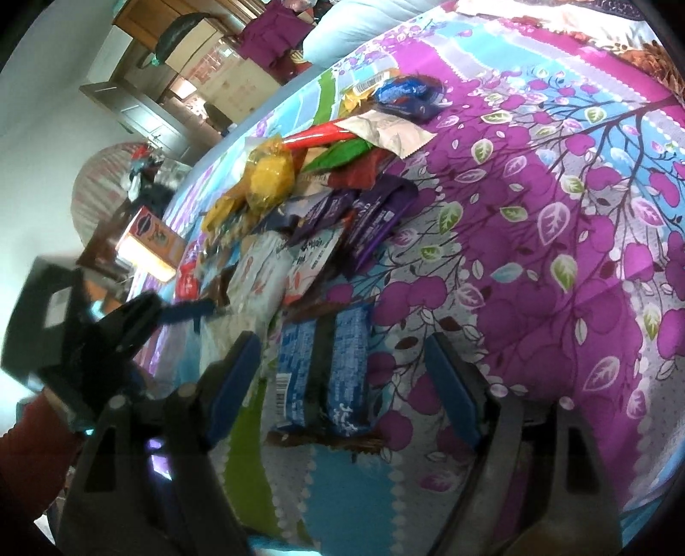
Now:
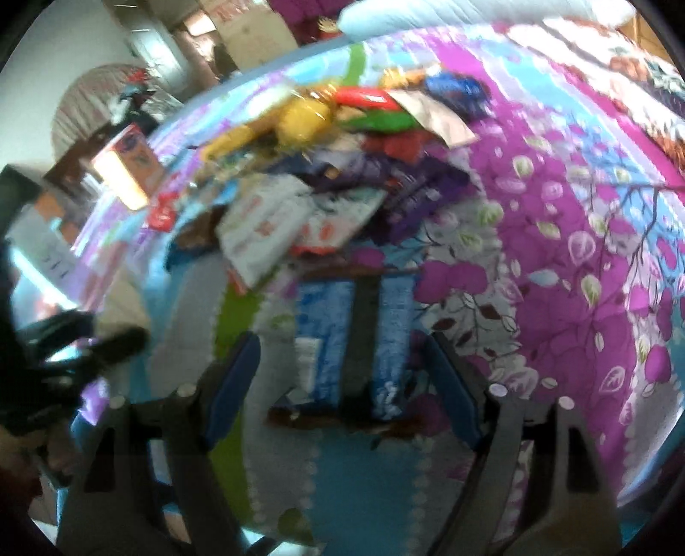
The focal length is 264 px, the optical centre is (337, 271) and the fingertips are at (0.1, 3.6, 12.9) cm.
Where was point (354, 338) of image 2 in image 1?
[315, 369]
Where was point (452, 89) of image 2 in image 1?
[399, 95]
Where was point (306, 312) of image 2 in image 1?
[284, 351]
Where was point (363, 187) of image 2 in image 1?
[322, 231]
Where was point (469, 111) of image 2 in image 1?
[417, 113]
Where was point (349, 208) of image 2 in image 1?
[312, 255]
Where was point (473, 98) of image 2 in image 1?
[420, 97]
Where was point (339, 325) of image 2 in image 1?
[305, 359]
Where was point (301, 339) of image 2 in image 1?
[279, 374]
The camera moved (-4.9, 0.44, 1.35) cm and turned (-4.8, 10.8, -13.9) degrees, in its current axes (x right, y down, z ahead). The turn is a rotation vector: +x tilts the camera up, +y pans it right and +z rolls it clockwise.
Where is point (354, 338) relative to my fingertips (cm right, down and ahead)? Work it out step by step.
Same point in image 1: (315, 369)
Lens distortion: small
Without the rotation = (315, 369) rotated by (4.8, -10.8, 13.9) degrees = (244, 334)
Shift in x = 244 - 354 = -110 px
Pixels from centre = 244 - 337 = -93 px
Depth = (focal length × move right - pixels from centre × move ahead) / shift = (264 × (-4.9) - (-93) × 1.35) / (-110) = (-1293.6 - (-125.55)) / (-110) = -1168.05 / (-110) = 10.6 cm
Right of the camera = (x - centre x) × depth / focal length = (354 - 337) × 10.6 / 264 = 0.7 cm
Down from the camera = (y - centre y) × depth / focal length = (338 - 271) × 10.6 / 264 = 2.7 cm
From the fingertips = (right, down, depth) - fingertips = (0.7, 2.7, 10.6) - (0.1, 3.6, 12.9) = (0.6, -0.9, -2.3) cm
Would the fingertips close on that exact spot? maybe
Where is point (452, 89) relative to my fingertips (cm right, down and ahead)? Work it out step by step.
Same point in image 1: (399, 95)
Lens distortion: too large to triangulate
Estimated depth ≈ 19.2 cm
Right of the camera ≈ 11.2 cm
Down from the camera ≈ -17.7 cm
From the fingertips = (right, down, depth) - fingertips = (11.2, -17.7, 19.2) - (0.1, 3.6, 12.9) = (11.1, -21.3, 6.3) cm
Would the fingertips close on that exact spot? no
